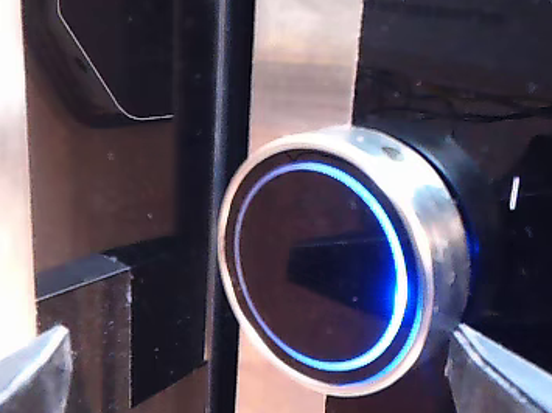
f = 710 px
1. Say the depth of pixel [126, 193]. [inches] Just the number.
7.2
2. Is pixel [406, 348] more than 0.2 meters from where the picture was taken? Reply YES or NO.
NO
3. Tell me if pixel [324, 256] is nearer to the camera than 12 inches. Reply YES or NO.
YES
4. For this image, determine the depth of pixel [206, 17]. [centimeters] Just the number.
15.6
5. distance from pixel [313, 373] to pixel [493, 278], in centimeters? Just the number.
3.8
